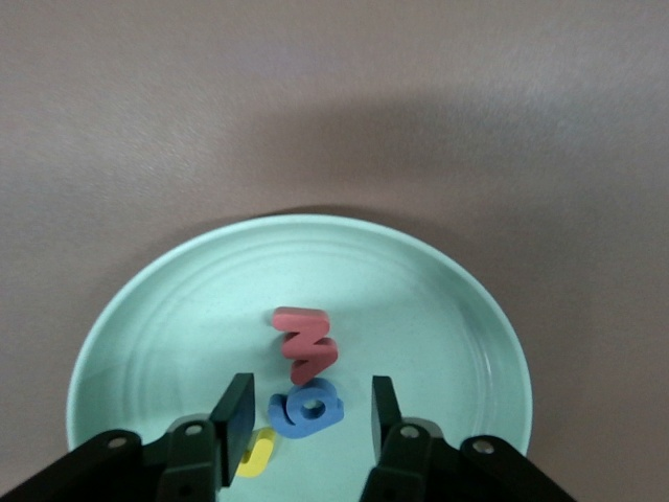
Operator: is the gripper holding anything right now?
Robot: Doesn't look like it, the fingers are open
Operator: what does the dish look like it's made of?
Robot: Probably plastic or glazed ceramic
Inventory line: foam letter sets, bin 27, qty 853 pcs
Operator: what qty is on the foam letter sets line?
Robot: The quantity listed is 853 pcs.
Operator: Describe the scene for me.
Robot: A pale green round plate sits on a plain brownish-grey surface, with three letter- or number-shaped pieces on it in red, blue and yellow. Two black gripper fingers reach in from the bottom of the frame, and the rest of the surface looks empty.
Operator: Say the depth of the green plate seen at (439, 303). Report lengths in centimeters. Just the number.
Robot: 18
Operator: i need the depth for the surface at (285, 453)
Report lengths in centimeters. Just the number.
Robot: 20
